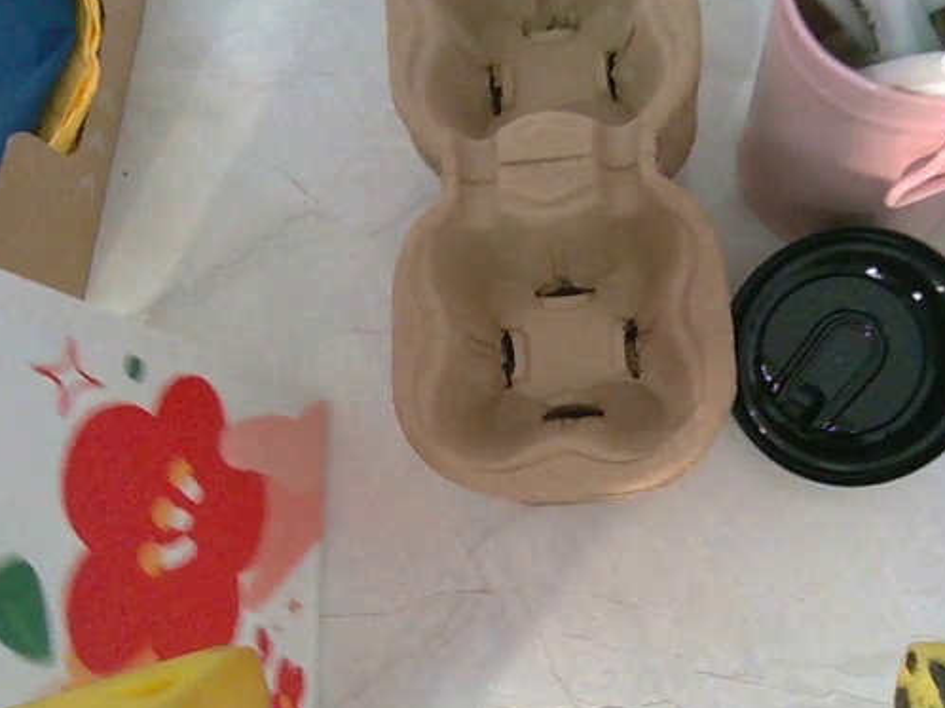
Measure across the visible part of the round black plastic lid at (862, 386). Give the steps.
True span ~ 8.9 cm
Edge pixels: (859, 228), (864, 484)
Apparent span = sqrt((864 - 859)**2 + (484 - 228)**2) = 256 px
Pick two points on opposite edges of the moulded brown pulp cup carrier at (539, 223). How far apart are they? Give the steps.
True span ~ 9.4 cm
Edge pixels: (414, 225), (704, 221)
Apparent span = sqrt((704 - 414)**2 + (225 - 221)**2) = 290 px
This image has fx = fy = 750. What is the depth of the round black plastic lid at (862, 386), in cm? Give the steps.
Distance = focal length * true span / apparent span = 750 * 8.9 / 256 = 26.1 cm
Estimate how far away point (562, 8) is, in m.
0.280
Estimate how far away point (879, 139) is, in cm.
22.2
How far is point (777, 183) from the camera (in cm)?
28.3
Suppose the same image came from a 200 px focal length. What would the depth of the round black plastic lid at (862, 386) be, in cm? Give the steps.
Distance = focal length * true span / apparent span = 200 * 8.9 / 256 = 7.0 cm
